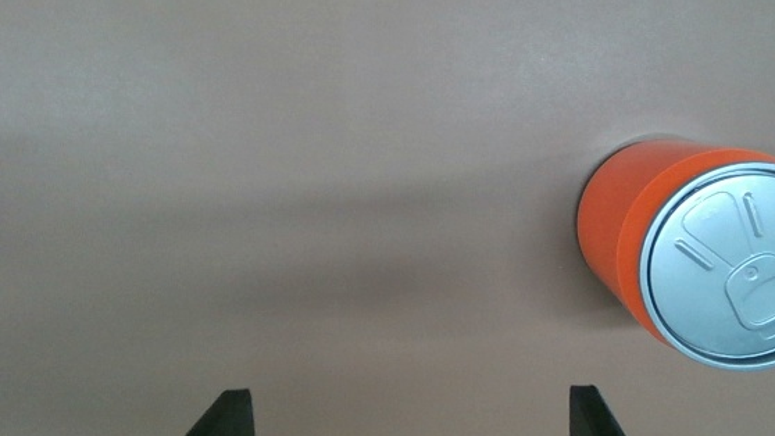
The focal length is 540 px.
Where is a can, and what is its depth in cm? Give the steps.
Location: (724, 246)
Edge pixels: (661, 340), (770, 156)
Apparent span = √((770 − 661)² + (340 − 156)²) = 214 px
Actual span ≈ 16.6 cm
Depth = focal length × actual span / apparent span = 540 × 16.6 / 214 = 41.9 cm
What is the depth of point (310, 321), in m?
0.652
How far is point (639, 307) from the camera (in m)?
0.441
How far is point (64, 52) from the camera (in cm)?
61.6
